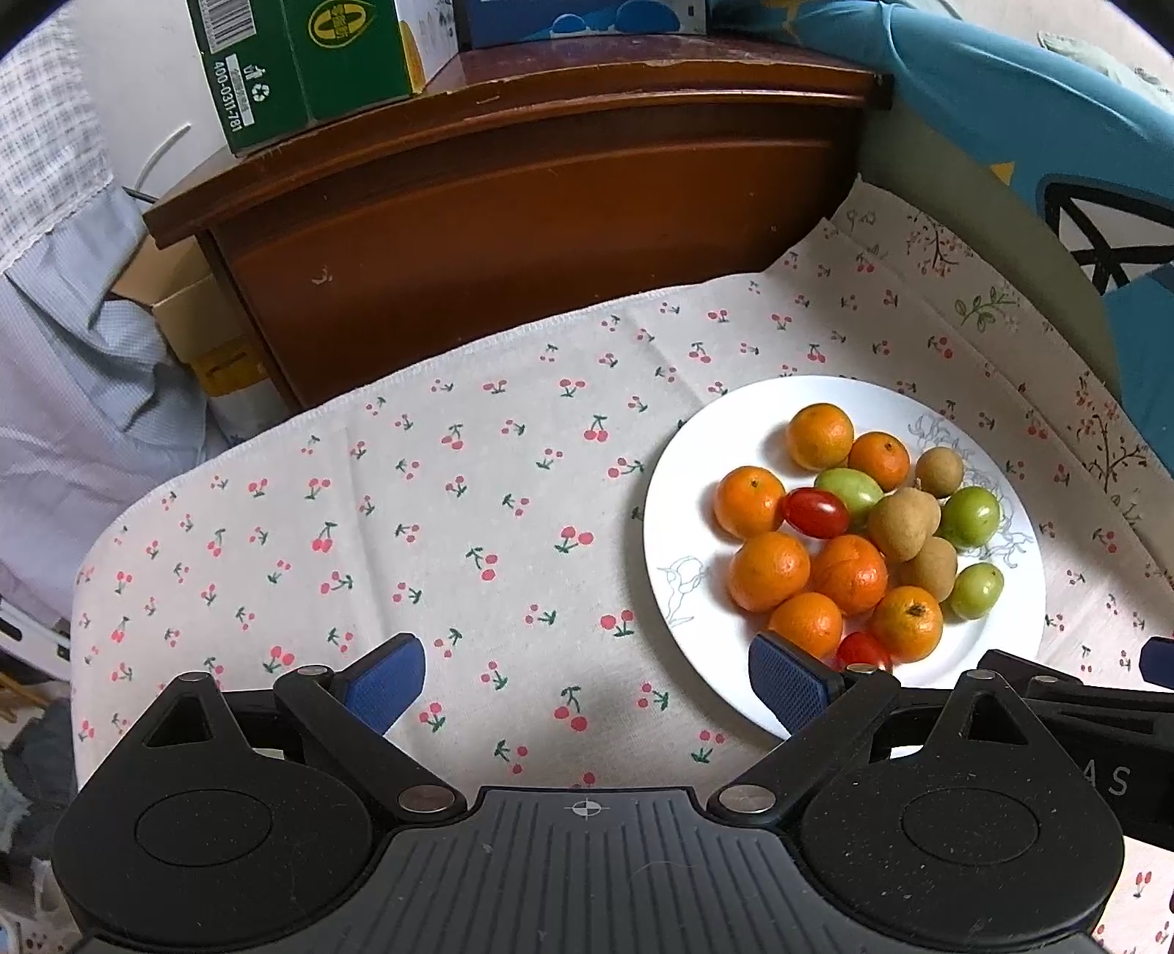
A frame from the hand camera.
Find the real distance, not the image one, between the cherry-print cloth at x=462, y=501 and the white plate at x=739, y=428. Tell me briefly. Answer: roughly 0.144 m
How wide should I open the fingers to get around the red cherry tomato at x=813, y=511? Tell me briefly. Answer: Something like 0.020 m.
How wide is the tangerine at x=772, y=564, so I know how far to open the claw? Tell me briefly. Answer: About 0.035 m across.
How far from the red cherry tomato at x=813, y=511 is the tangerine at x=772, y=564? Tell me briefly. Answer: Best guess: 0.033 m.
